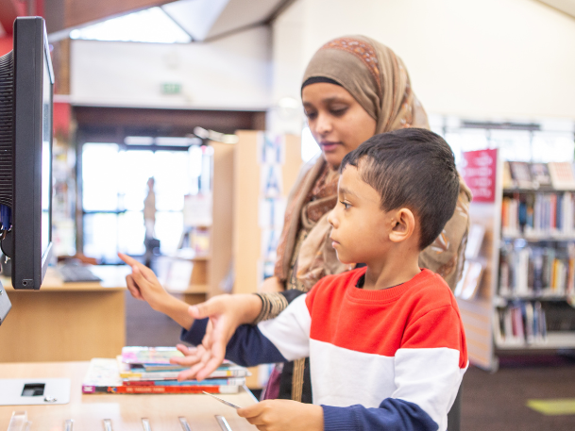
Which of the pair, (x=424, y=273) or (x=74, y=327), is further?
(x=74, y=327)

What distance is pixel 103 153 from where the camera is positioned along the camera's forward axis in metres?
8.85

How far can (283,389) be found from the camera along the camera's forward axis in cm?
118

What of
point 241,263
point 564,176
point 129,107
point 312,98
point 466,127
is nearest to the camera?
point 312,98

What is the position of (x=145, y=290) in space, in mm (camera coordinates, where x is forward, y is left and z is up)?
(1010, 259, -136)

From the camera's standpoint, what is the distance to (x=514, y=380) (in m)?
4.31

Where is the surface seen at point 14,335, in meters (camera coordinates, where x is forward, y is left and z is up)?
(2.65, 1.33, -0.58)

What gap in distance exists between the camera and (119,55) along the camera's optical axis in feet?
25.3

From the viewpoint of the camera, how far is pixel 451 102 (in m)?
5.38

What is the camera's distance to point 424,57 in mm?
5118

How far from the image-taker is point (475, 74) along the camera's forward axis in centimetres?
508

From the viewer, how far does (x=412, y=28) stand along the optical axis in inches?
182

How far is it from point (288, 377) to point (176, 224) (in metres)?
8.35

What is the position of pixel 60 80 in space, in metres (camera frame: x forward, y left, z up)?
(7.28, 3.02, 1.80)

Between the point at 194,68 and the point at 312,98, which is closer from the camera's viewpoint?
the point at 312,98

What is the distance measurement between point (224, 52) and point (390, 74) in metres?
7.23

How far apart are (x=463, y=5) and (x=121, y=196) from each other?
22.7 feet

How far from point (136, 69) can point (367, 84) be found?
23.7 feet

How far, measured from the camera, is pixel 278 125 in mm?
7521

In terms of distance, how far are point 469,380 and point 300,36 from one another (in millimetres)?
4160

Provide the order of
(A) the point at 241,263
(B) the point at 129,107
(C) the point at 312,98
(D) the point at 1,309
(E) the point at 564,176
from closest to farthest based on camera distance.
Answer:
(D) the point at 1,309 → (C) the point at 312,98 → (A) the point at 241,263 → (E) the point at 564,176 → (B) the point at 129,107

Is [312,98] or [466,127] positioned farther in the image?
[466,127]

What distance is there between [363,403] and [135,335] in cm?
491
